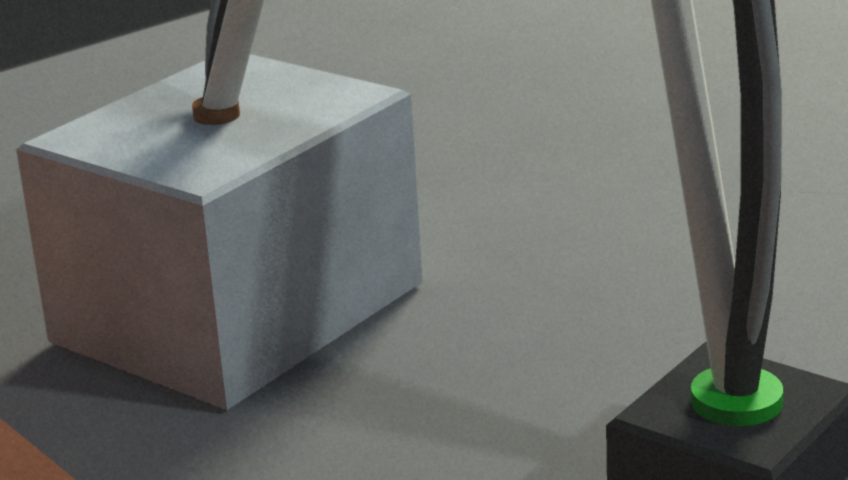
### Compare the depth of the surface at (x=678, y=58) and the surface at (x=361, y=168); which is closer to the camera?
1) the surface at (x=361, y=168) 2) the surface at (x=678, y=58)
2) the surface at (x=678, y=58)

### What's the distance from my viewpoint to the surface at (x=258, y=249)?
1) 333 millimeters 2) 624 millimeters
2) 624 millimeters

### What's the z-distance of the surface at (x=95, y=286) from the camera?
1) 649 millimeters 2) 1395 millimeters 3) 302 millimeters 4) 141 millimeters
1) 649 millimeters

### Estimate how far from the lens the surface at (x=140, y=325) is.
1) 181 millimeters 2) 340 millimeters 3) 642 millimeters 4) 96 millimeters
3) 642 millimeters

